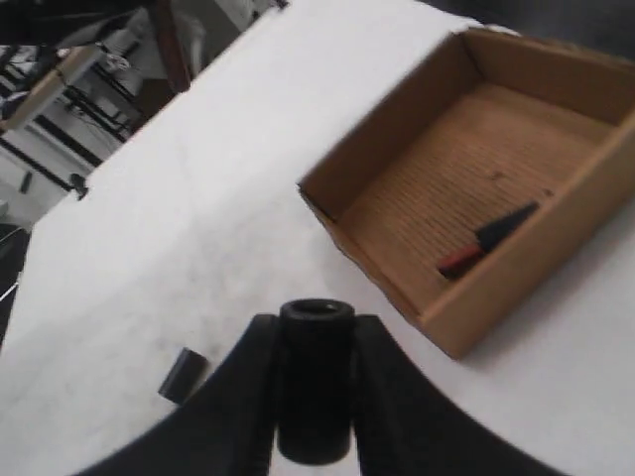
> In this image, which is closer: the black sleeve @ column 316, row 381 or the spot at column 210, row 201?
The black sleeve @ column 316, row 381
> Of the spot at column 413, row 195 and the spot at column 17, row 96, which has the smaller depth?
The spot at column 413, row 195
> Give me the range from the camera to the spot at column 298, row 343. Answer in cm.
10.5 cm
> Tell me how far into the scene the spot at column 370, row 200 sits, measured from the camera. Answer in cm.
34.5 cm
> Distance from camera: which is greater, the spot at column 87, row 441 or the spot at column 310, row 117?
The spot at column 310, row 117
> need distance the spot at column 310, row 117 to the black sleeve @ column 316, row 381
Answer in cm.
39.0 cm
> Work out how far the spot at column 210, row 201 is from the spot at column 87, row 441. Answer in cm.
22.9 cm
